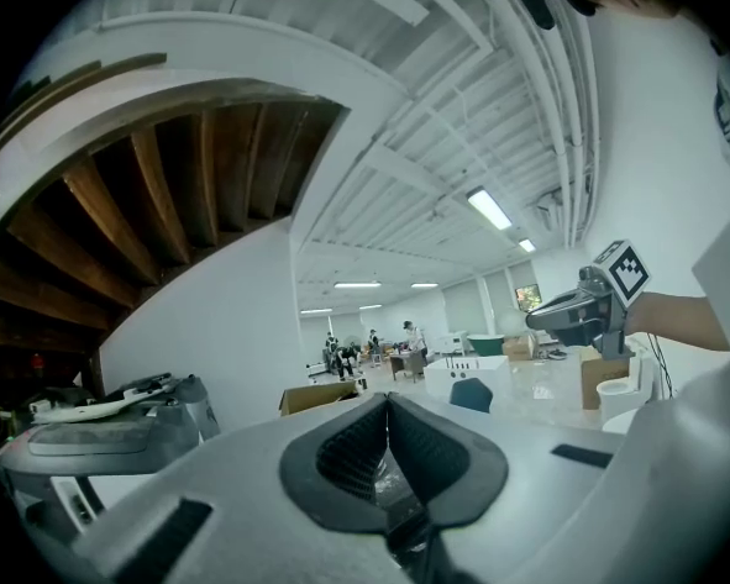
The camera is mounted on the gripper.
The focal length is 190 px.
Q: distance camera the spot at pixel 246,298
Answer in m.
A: 1.48 metres, roughly.
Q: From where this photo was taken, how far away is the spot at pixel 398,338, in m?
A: Somewhere near 5.43 metres.
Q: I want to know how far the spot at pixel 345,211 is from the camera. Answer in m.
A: 2.13 metres from the camera.
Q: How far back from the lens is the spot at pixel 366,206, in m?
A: I'd say 2.09 metres.
